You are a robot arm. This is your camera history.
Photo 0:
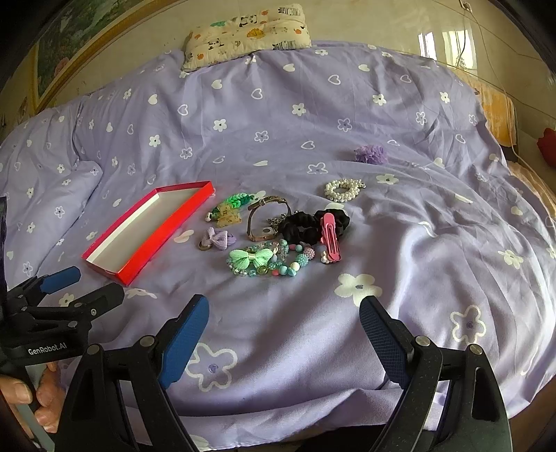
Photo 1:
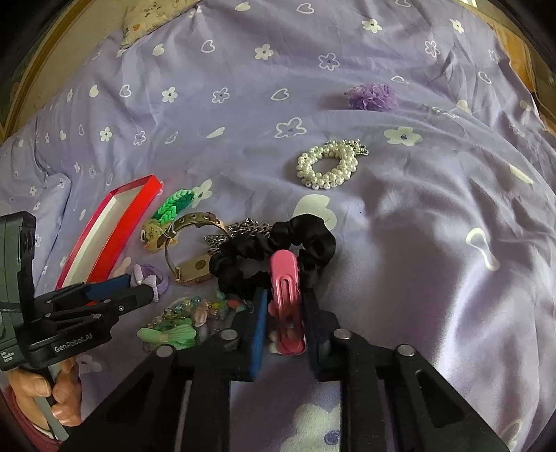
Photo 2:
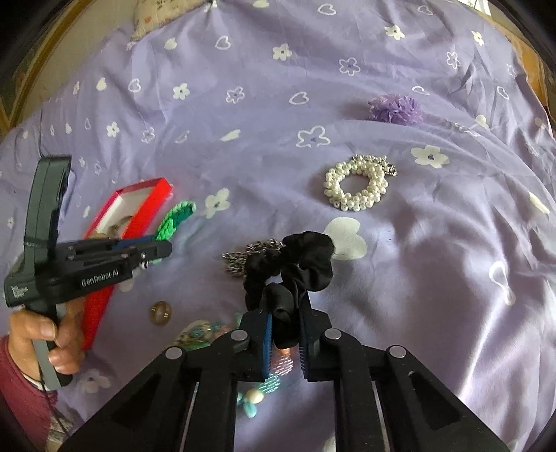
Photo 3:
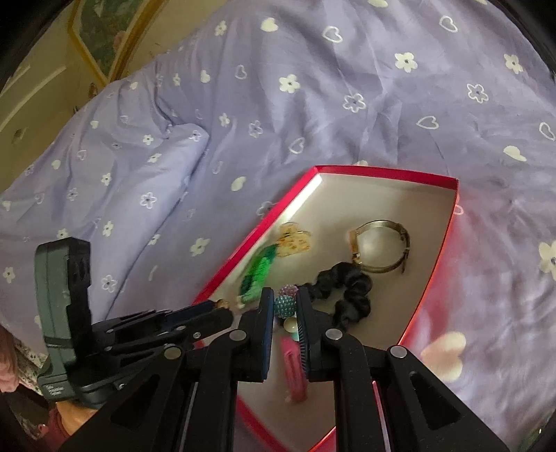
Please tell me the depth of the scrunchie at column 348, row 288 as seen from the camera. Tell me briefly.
0.172 m from the camera.
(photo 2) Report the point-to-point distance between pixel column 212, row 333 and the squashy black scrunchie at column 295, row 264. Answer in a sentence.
That's roughly 0.081 m.
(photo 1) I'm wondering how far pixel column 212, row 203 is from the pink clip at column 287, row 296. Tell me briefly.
About 0.150 m.
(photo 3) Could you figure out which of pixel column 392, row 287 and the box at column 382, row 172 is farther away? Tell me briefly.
Looks like the box at column 382, row 172.
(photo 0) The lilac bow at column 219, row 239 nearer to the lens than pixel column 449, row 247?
no
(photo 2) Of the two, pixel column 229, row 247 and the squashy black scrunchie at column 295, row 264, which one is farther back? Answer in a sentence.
Pixel column 229, row 247 is further away.
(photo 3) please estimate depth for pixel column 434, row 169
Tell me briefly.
Approximately 0.205 m.
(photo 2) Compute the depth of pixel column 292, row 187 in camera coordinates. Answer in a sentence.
I'd say 0.203 m.
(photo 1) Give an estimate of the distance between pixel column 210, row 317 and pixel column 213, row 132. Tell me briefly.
roughly 0.320 m
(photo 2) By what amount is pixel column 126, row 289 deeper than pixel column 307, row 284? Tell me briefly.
by 0.085 m
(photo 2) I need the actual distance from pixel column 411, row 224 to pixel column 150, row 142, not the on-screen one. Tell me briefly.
About 0.547 m apart.
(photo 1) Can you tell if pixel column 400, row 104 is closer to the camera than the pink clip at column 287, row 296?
no
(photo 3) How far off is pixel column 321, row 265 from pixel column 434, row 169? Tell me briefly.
About 0.185 m, straight-line.
